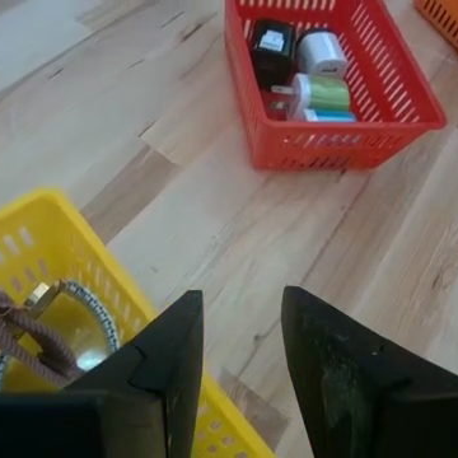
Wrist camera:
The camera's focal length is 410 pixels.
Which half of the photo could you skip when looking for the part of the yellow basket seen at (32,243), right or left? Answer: right
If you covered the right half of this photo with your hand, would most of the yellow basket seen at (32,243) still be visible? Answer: yes
